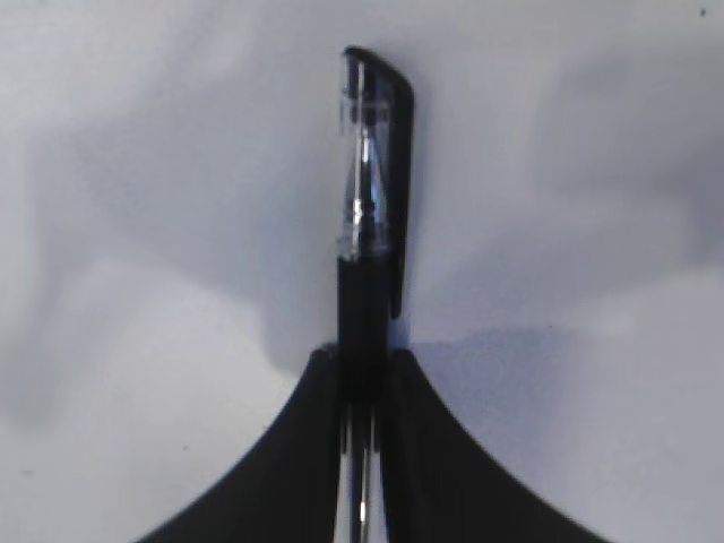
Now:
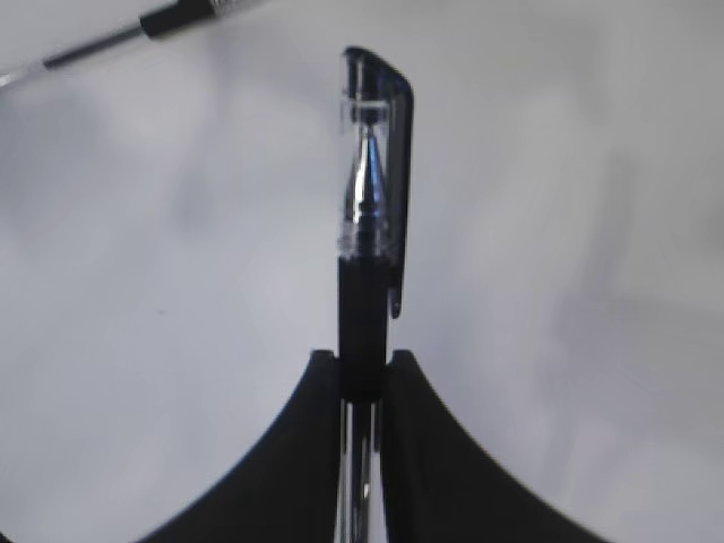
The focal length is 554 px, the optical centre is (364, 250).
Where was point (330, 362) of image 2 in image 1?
on the gripper
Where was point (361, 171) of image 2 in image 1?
moved
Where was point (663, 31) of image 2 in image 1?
out of view
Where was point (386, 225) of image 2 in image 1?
moved
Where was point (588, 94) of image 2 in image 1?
out of view
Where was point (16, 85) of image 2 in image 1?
out of view
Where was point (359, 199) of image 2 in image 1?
moved
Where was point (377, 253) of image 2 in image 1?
moved
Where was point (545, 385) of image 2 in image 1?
out of view
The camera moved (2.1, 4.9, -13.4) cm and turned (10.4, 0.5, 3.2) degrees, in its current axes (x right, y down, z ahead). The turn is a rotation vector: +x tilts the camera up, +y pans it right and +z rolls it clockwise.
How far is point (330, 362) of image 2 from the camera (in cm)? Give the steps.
In image 1: it moves with the camera, so can't triangulate
Depth by eye ≈ 10.9 cm
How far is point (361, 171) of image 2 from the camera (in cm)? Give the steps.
In image 1: it moved, so can't triangulate
Depth by eye ≈ 10.3 cm
